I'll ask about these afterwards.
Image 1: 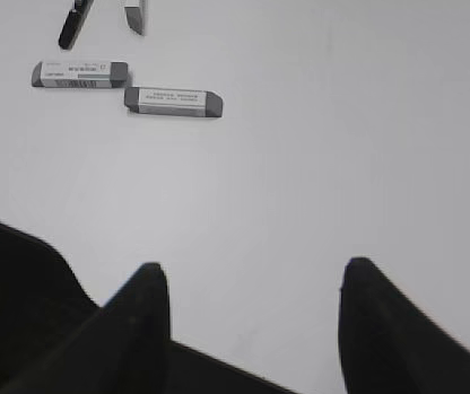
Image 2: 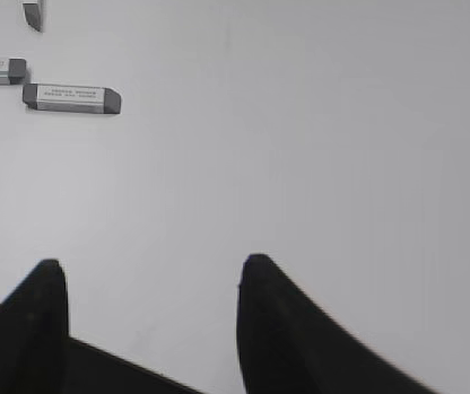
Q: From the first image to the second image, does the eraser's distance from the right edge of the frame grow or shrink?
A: Grow.
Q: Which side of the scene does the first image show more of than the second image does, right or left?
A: Left.
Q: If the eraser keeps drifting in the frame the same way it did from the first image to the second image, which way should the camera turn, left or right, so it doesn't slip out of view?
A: Left.
